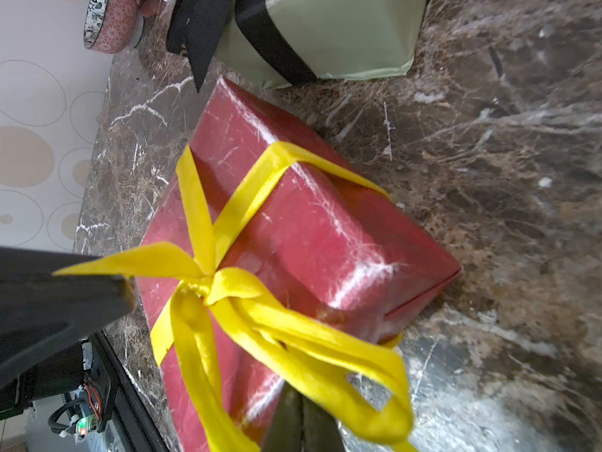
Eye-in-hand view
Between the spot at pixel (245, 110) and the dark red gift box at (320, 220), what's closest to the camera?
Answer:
dark red gift box at (320, 220)
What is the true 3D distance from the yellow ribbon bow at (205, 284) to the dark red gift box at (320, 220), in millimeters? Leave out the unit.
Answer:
48
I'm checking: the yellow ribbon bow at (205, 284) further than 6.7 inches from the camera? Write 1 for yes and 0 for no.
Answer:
0
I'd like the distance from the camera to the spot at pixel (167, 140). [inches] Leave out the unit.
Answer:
13.8
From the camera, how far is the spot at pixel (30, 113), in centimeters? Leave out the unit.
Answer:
53.1
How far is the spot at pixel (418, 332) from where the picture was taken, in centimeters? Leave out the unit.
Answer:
14.2
